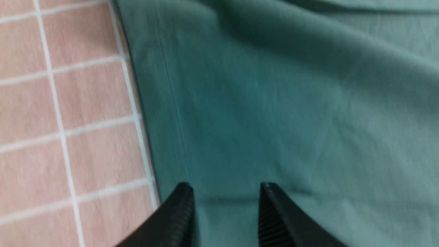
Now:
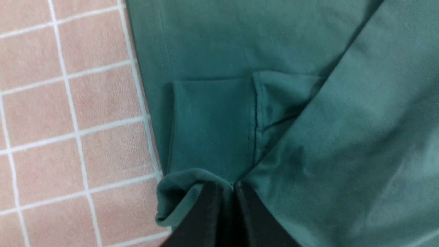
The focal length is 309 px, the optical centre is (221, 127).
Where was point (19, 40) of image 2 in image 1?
[24, 156]
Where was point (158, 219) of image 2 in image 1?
out of view
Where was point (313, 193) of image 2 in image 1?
out of view
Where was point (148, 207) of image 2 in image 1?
out of view
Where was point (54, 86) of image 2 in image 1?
[65, 208]
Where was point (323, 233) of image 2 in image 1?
out of view
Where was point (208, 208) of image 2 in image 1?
on the gripper
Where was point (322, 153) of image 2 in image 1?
out of view
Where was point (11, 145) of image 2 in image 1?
out of view
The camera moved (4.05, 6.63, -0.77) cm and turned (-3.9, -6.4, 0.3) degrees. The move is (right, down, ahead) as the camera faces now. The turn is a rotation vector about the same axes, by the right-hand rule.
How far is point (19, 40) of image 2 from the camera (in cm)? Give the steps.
Match in image 1: (24, 156)
Lens distortion: small
With the camera's turn undone = (24, 156) rotated by (3.9, 6.4, -0.3) degrees = (70, 135)
Parallax in y = 135 − 40 = 95 px
Pixels from centre = 135 − 127 = 8 px
Depth = (focal length × move down − pixels from centre × move ahead) / parallax = (309 × 6.63 − 8 × (-0.77)) / 95 = (2048.67 − (-6.16)) / 95 = 2054.83 / 95 = 21.6 cm
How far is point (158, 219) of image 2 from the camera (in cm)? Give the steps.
Match in image 1: out of view, so can't triangulate
Estimated depth ≈ 20.6 cm
